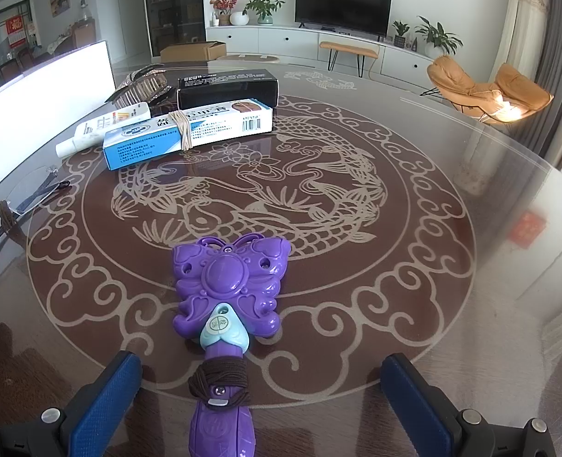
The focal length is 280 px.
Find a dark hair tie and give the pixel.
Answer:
[219, 382]

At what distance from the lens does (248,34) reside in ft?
7.811

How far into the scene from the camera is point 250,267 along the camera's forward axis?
0.392 feet

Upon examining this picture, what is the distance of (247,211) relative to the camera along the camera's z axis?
0.575 feet

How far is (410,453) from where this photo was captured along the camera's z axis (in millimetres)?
82

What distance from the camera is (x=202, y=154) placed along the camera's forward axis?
223 millimetres

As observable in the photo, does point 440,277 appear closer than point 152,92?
Yes

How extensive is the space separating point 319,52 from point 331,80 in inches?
93.95

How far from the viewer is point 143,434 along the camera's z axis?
0.269 feet

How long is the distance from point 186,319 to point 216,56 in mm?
2983

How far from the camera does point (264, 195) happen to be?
7.37 inches

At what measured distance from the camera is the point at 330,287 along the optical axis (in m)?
0.140

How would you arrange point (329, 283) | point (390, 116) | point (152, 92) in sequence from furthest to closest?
point (390, 116)
point (152, 92)
point (329, 283)

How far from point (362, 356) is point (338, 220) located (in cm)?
8.6

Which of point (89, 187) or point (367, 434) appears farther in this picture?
point (89, 187)

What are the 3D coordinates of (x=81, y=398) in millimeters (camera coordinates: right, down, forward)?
(-61, 50, 59)

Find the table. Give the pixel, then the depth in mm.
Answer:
[461,325], 128 mm

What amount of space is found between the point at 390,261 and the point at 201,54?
9.514 feet

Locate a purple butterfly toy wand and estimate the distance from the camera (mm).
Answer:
(224, 325), 100 mm

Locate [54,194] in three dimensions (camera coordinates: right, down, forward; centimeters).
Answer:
(-19.4, -3.9, 18.9)
